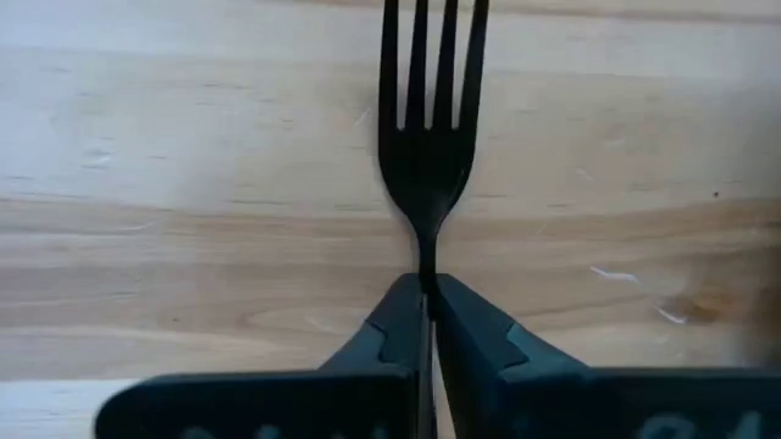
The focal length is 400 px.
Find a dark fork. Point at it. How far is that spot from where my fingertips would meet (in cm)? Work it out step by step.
Where the fingertips would meet: at (436, 287), depth ≈ 10.9 cm
Dark fork: at (427, 154), depth ≈ 9.5 cm
Forward = object depth - fingertip depth = 9.5 - 10.9 = -1.4 cm
Right of the fingertips ≈ -0.3 cm
Down from the fingertips ≈ -3.4 cm
Distance = sqrt(forward^2 + right^2 + down^2) = sqrt((-1.4)^2 + (-0.3)^2 + (-3.4)^2) = 3.7 cm
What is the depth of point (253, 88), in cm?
9.0
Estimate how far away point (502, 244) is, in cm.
10.5
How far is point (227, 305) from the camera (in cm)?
10.4
